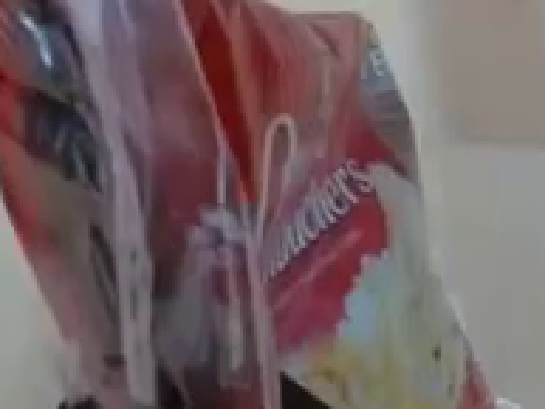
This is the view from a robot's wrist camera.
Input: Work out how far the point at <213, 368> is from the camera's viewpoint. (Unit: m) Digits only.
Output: 0.084
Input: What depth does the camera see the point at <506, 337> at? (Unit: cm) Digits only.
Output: 22.5
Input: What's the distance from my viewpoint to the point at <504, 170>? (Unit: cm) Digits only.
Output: 24.9
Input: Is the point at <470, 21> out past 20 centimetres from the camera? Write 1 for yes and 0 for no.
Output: 1
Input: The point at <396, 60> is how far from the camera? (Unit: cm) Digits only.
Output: 26.1
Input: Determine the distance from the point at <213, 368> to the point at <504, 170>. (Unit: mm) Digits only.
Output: 178
